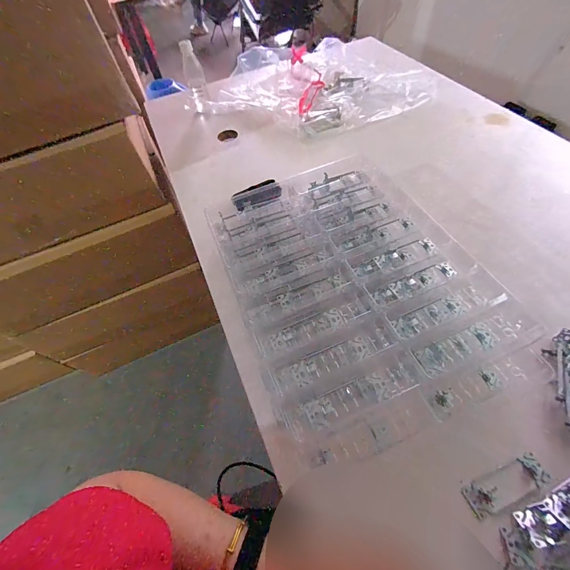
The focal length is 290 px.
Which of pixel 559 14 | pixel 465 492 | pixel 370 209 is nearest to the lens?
pixel 465 492

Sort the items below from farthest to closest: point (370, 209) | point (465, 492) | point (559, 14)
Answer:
point (559, 14) > point (370, 209) > point (465, 492)

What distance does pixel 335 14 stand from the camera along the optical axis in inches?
82.65

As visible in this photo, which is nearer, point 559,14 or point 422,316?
point 422,316

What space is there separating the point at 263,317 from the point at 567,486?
411 millimetres

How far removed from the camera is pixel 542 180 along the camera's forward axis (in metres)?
0.616

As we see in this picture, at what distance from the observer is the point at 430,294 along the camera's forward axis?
41.2 centimetres

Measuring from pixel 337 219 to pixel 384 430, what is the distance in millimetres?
335

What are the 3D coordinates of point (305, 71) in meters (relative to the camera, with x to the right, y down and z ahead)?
(0.064, -0.667, 0.897)

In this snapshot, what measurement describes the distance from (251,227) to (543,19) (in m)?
1.699

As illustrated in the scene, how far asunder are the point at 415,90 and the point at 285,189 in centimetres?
61.3

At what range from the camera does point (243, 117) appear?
2.771 feet

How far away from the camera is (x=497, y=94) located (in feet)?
4.768

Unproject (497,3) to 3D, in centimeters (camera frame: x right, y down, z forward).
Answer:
(100.2, -132.7, 135.3)

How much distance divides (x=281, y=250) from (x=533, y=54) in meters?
1.669

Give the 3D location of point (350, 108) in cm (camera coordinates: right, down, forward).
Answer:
(18.5, -49.4, 80.4)

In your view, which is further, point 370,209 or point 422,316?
point 370,209

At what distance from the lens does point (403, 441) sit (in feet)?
1.164

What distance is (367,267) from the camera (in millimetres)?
446

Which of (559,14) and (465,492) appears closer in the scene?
(465,492)

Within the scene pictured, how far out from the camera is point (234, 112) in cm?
86.8

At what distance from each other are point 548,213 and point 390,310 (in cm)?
43.9

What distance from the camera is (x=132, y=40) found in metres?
2.090
